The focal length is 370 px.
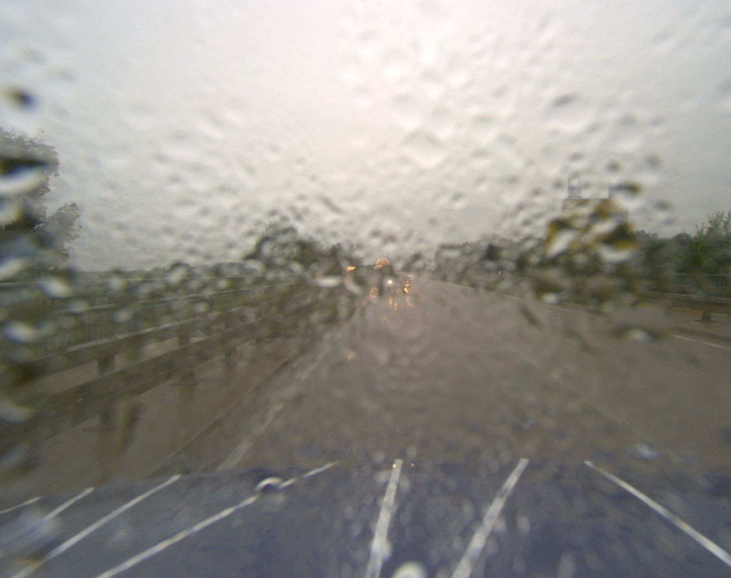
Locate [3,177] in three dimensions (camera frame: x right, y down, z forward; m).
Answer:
(-10.46, -3.27, 11.82)

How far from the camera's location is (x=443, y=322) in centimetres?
1151

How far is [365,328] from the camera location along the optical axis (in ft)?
35.3

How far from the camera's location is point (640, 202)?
14887 mm

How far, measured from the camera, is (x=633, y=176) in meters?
14.6

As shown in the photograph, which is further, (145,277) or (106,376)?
(145,277)

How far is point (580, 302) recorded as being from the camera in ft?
43.9

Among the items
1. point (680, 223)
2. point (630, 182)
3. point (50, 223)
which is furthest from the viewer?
point (630, 182)

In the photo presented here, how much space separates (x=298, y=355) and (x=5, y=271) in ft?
32.7

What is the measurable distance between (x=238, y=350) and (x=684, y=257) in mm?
20936

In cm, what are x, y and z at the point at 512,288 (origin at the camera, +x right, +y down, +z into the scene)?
(916, -2, 2201)

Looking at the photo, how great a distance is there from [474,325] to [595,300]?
453 centimetres

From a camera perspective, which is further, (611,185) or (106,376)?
(611,185)

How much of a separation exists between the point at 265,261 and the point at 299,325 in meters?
21.3

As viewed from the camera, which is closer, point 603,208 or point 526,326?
point 526,326

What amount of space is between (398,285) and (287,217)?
11.1 m

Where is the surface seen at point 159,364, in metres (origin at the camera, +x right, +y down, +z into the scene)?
(-3.45, 1.28, 6.75)

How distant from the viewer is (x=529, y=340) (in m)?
8.24

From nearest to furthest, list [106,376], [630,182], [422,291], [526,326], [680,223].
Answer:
[106,376] → [526,326] → [680,223] → [630,182] → [422,291]

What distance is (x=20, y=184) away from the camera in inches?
453

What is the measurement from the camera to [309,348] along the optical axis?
797cm

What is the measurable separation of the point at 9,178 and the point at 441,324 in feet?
41.5

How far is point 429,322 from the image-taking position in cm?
1185
